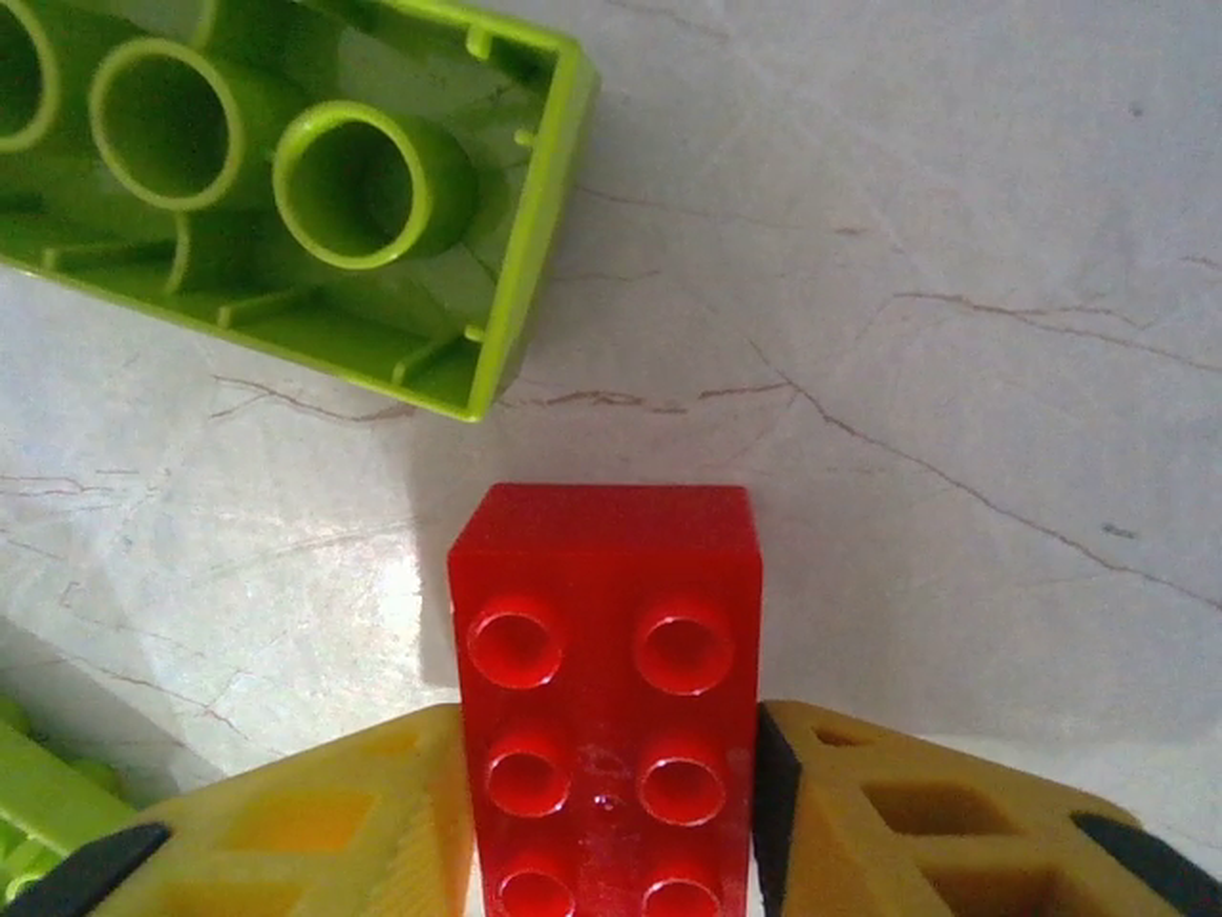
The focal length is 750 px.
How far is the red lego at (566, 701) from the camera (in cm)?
8.0
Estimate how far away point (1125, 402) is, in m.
0.082
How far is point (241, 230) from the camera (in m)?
0.079
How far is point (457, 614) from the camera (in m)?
0.079
